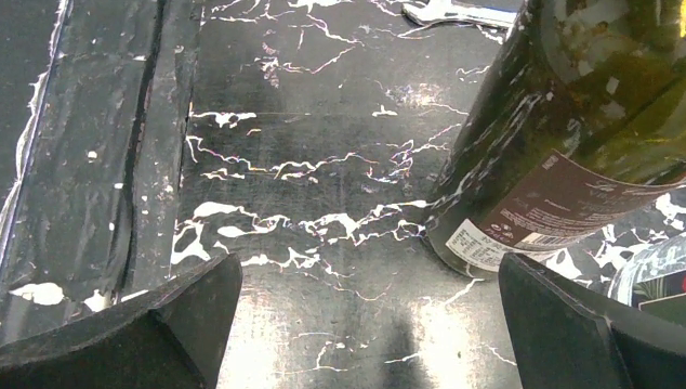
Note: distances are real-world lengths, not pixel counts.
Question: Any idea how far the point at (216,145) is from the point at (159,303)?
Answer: 22.6 centimetres

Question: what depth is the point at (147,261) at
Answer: 30.0 centimetres

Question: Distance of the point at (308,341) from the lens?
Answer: 27.2 centimetres

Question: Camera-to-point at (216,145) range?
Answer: 31.6 centimetres

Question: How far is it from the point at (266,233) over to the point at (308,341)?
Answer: 7.1 centimetres

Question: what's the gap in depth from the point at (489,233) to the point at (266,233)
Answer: 9.4 centimetres

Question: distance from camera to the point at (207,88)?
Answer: 33.1 centimetres

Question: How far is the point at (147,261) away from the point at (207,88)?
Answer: 12.2 centimetres

